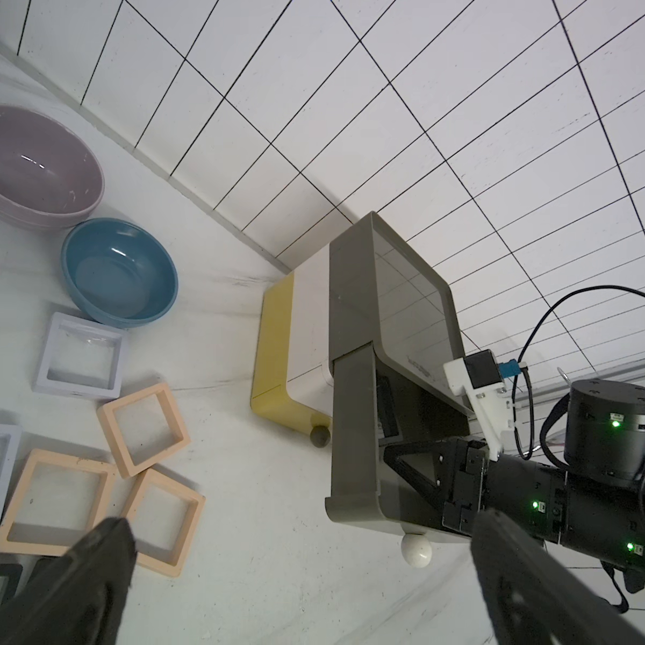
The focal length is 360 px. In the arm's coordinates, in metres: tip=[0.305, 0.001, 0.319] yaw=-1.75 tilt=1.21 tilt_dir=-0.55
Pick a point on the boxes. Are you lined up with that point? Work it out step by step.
Boxes: pixel (353, 441)
Spot straight below the gripper: (19, 562)
Error right in the picture ≈ 0.190 m
Error up in the picture ≈ 0.085 m
Picture right, in the arm's axes = (cos(yaw), sin(yaw)) = (cos(-1.75), sin(-1.75)) = (-0.178, -0.984)
Picture up, in the arm's axes = (-sin(yaw), cos(yaw)) = (0.984, -0.178)
Move = error right · picture right + error up · picture up = 0.190 · (-0.178, -0.984) + 0.085 · (0.984, -0.178) = (0.050, -0.202) m
Target = tip + move = (0.305, 0.001) + (0.050, -0.202) = (0.355, -0.201) m
Length of the move = √(0.050² + (-0.202)²) = 0.208 m
Lined up (within 0.02 m)? 0.208 ≥ 0.02, so no
